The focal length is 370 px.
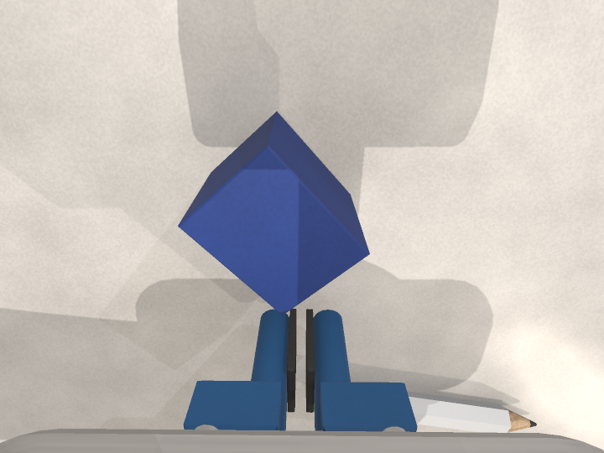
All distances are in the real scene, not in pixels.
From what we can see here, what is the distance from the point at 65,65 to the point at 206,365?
0.104 metres

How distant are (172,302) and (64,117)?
0.206 ft

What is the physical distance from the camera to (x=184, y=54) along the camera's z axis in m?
0.089

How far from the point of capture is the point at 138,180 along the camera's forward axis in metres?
0.104

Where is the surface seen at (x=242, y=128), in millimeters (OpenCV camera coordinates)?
(-16, -26, 98)

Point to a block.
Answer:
(277,217)

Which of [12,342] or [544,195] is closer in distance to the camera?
[544,195]

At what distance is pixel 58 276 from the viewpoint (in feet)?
0.389

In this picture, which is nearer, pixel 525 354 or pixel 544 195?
pixel 544 195

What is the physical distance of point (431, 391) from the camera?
14.5 cm

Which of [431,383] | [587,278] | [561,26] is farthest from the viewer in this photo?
[431,383]

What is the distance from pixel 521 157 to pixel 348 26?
5.8 centimetres

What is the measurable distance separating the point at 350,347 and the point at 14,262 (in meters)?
0.113

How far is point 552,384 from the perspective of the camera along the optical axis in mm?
144

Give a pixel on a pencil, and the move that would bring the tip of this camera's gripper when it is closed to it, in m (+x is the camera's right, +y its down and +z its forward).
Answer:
(465, 414), offset (0.061, 0.038, 0.021)

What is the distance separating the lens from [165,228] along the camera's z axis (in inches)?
4.37

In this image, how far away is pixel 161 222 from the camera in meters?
0.110

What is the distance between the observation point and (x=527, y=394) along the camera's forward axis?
147mm

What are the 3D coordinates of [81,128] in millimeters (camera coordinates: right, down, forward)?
(-57, -26, 97)
